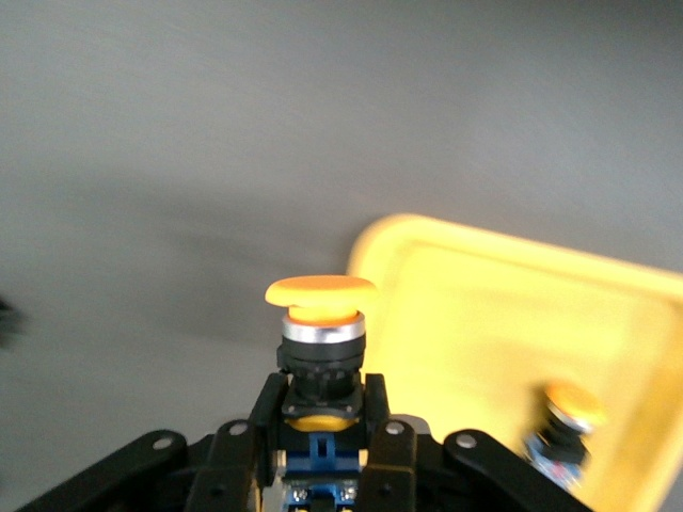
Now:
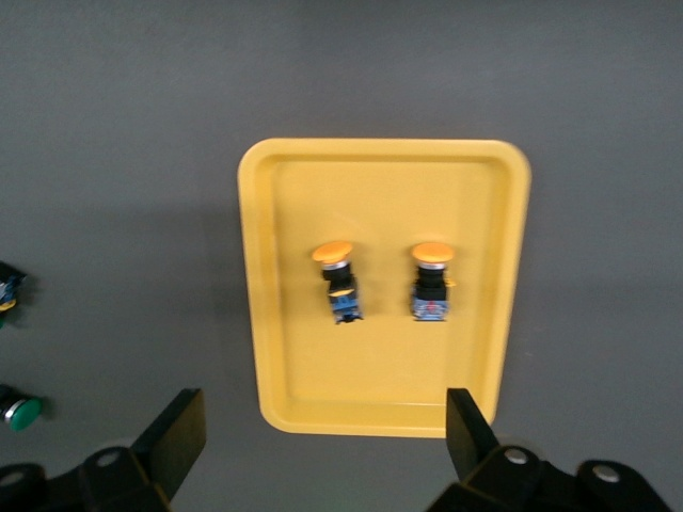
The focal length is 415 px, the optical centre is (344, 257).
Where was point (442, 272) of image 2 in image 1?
[581, 430]
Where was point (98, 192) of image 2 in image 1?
[144, 222]
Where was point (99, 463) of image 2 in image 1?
on the gripper
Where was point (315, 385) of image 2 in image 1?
out of view
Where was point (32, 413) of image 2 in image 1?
out of view
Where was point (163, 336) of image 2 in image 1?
[176, 421]
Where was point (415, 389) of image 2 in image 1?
out of view
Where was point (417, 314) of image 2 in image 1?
hidden
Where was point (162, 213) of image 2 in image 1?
[224, 269]
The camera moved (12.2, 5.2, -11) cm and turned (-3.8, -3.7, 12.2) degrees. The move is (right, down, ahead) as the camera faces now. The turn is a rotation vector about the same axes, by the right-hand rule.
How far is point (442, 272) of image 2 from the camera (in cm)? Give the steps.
Match in image 1: (581, 430)
Lens distortion: small
Without the rotation = (581, 430) rotated by (3.8, 3.7, -12.2) degrees = (642, 348)
Disparity in x = 642 − 442 = 200 px
Pixels from centre = 642 − 344 = 298 px
Depth = (focal length × move right − pixels from centre × move ahead) / disparity = (415 × 12.2 − 298 × (-11)) / 200 = (5063 − (-3278)) / 200 = 8341 / 200 = 41.7 cm
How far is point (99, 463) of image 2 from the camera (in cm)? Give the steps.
Match in image 1: it moves with the camera, so can't triangulate
Estimated depth ≈ 10.3 cm
